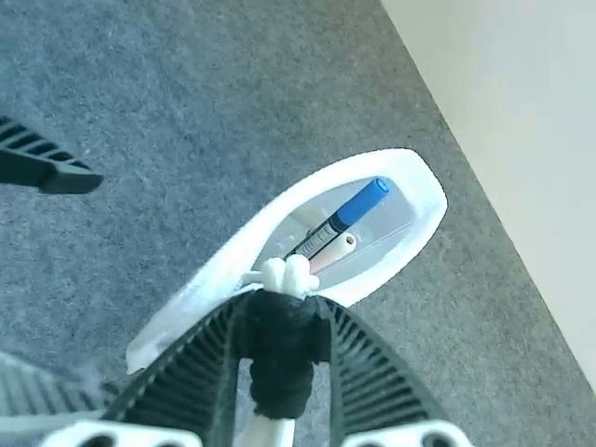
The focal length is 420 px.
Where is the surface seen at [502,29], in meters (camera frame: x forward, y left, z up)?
(0.433, -0.198, 0.200)

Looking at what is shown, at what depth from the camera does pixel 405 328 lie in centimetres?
39.0

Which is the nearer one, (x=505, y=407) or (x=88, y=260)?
(x=88, y=260)

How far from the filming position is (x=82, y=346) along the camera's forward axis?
278 millimetres

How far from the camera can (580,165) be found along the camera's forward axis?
1.368 ft

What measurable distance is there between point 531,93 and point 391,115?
14.0 centimetres

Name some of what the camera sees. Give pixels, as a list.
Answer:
- blue-capped pen (352, 209)

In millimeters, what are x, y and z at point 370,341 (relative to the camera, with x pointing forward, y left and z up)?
(98, -14, -27)

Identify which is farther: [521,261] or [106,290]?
[521,261]

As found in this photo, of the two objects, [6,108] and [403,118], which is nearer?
[6,108]

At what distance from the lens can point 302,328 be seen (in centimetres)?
10.5

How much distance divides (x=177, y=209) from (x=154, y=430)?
275 mm

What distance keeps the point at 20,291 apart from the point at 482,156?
0.461 m

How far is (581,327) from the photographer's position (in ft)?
1.529

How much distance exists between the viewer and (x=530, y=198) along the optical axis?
1.521 feet

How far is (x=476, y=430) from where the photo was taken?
392 millimetres

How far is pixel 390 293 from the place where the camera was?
15.48 inches

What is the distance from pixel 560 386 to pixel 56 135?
1.762ft
